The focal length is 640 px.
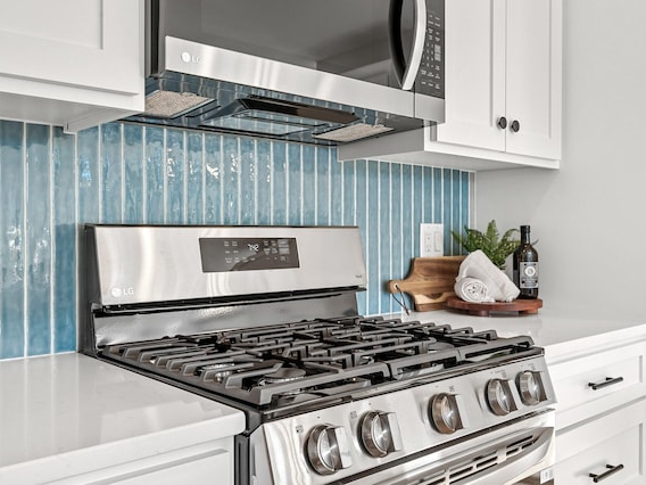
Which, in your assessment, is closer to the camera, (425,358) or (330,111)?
(425,358)

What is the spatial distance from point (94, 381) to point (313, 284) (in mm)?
714

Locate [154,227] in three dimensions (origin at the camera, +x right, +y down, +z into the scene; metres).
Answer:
(-0.38, -0.03, 1.44)

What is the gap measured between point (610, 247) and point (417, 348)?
1044 millimetres

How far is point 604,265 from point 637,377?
0.37 m

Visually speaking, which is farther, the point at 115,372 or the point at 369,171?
the point at 369,171

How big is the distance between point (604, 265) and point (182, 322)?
1373mm

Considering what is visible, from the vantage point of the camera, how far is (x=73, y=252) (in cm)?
140

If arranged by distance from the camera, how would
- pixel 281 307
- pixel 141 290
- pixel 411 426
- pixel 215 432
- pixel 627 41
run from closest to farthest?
pixel 215 432
pixel 411 426
pixel 141 290
pixel 281 307
pixel 627 41

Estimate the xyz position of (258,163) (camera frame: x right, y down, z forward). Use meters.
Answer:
(-0.17, -0.21, 1.72)

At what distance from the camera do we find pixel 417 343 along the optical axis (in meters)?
1.34

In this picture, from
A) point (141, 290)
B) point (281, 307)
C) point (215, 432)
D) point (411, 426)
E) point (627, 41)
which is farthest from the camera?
point (627, 41)

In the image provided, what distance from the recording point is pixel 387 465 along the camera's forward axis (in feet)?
3.46

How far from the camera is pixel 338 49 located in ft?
4.64

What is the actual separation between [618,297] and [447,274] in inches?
21.3

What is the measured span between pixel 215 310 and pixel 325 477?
2.20ft

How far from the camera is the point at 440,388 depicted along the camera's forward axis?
3.83ft

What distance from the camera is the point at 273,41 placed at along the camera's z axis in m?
1.30

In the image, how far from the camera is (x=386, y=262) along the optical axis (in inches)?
80.6

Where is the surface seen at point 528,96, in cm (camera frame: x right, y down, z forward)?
(64, -46, 200)

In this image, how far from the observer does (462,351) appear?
4.28ft

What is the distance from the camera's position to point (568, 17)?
7.07 feet

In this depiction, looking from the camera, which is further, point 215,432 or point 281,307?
point 281,307
